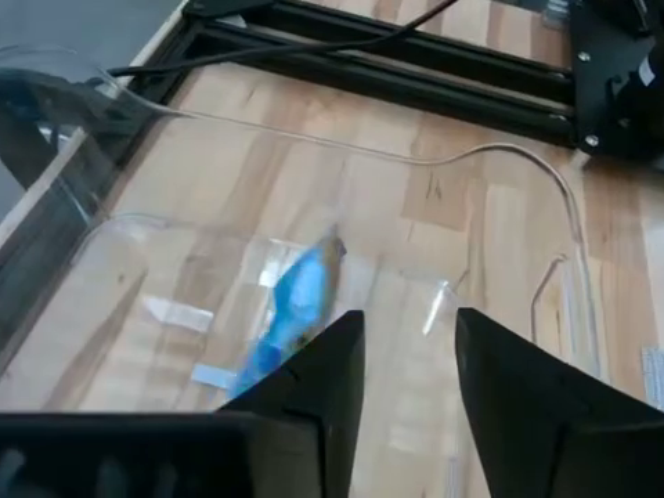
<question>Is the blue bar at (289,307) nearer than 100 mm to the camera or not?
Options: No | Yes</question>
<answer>No</answer>
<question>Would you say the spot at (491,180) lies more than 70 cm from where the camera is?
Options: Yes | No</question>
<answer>No</answer>
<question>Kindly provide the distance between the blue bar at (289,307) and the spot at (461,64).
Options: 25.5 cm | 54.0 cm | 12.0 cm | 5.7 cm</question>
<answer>25.5 cm</answer>
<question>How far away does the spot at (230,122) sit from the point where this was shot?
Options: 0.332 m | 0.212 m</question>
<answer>0.332 m</answer>
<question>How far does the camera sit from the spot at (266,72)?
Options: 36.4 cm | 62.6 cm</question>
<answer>36.4 cm</answer>
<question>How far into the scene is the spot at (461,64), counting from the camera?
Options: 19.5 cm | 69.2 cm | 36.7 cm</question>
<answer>36.7 cm</answer>
